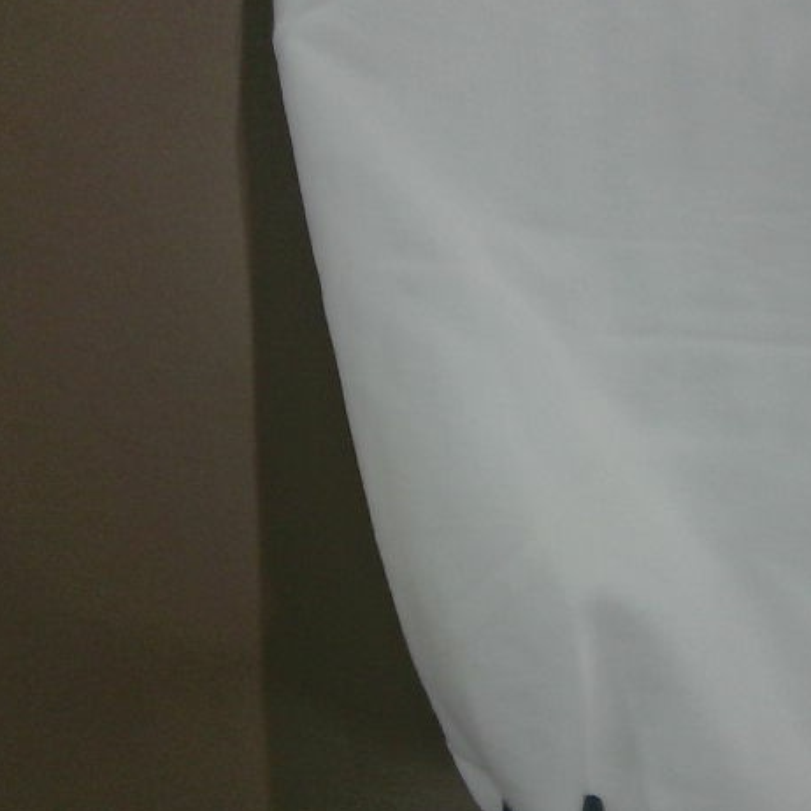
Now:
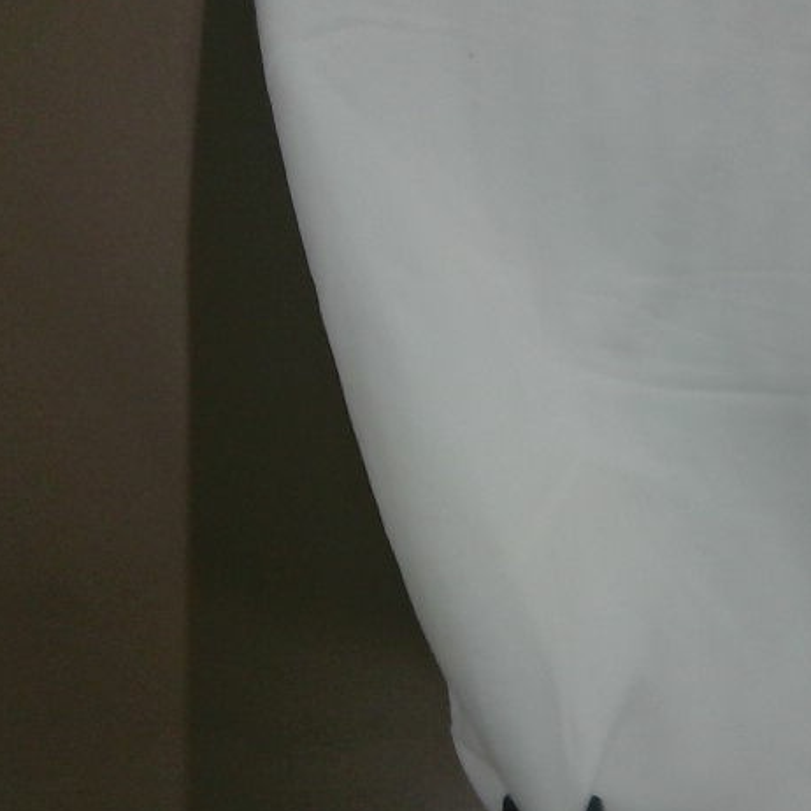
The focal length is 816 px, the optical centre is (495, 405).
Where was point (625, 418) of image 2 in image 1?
[711, 403]
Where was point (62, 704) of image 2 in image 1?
[67, 738]
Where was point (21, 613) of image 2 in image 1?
[19, 631]
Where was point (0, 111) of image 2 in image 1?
out of view
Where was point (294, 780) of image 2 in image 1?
out of view
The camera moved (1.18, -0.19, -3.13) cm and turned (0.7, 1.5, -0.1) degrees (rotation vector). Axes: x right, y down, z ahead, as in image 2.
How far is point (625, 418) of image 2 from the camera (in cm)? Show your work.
Match in image 1: (711, 403)
Lens distortion: small
Corrected for the turn = (711, 403) rotated by (-0.7, -1.5, 0.1) degrees = (688, 413)
Parallax in x = 688 − 625 = 63 px
Pixels from centre = 688 − 495 = 193 px
Depth = (focal length × move right − pixels from centre × move ahead) / parallax = (816 × 1.18 − 193 × (-3.13)) / 63 = (962.88 − (-604.09)) / 63 = 1566.97 / 63 = 24.9 cm
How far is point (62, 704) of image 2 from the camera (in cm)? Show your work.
Match in image 1: (67, 738)
Lens distortion: small
Corrected for the turn = (67, 738) rotated by (-0.7, -1.5, 0.1) degrees = (36, 754)
Parallax in y = 754 − 704 = 50 px
Pixels from centre = 754 − 405 = 349 px
Depth = (focal length × move down − pixels from centre × move ahead) / parallax = (816 × (-0.19) − 349 × (-3.13)) / 50 = (-155.04 − (-1092.37)) / 50 = 937.33 / 50 = 18.7 cm
